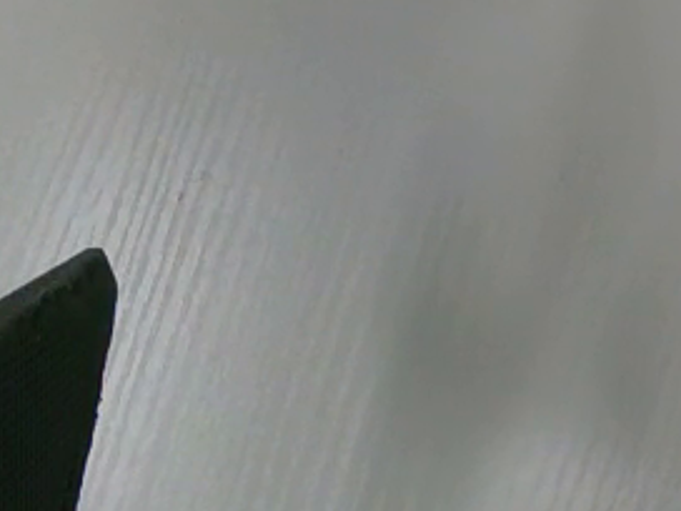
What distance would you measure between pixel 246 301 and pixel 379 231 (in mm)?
38

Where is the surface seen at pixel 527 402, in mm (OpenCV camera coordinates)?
(46, 36, 244)

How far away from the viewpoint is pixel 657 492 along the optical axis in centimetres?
24.1

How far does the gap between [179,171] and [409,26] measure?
7.0 cm

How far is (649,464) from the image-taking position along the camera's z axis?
0.241m

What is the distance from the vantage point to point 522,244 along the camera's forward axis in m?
0.244

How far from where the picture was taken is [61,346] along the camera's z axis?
13.2 cm

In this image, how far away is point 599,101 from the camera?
0.792ft

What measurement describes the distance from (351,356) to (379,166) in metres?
0.048

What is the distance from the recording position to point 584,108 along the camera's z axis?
242 mm

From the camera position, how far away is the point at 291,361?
0.822 ft

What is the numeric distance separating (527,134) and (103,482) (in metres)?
0.137

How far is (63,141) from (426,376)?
11.1cm

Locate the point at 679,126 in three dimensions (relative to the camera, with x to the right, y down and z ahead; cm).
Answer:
(8.6, -3.2, 23.9)

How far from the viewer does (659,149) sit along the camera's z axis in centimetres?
24.0

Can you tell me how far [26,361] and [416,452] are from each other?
0.472ft

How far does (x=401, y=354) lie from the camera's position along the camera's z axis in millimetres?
247

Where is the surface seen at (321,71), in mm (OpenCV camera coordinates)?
(-5, -47, 249)
